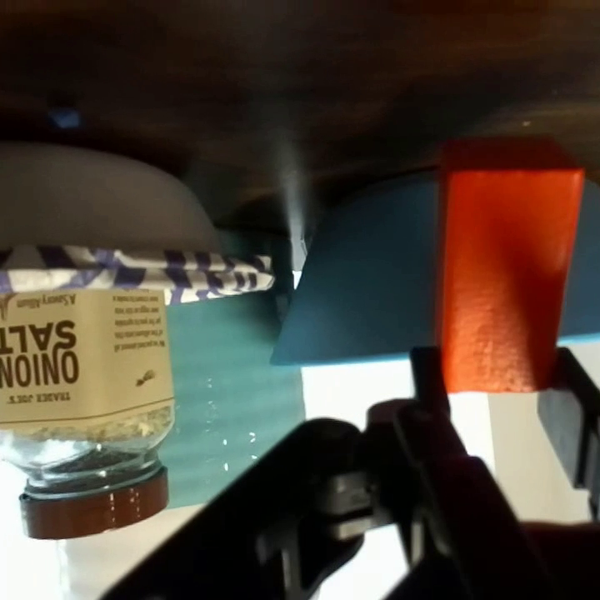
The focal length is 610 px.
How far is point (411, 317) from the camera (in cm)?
18.9
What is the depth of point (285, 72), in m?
0.130
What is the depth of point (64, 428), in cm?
18.2
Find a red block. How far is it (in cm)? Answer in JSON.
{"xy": [511, 190], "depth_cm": 13.6}
